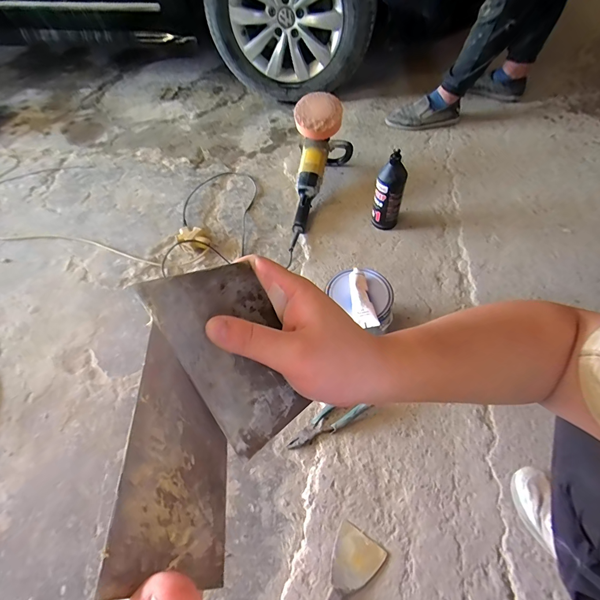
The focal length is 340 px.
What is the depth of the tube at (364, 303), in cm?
73.4
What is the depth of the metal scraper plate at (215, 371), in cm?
22.8
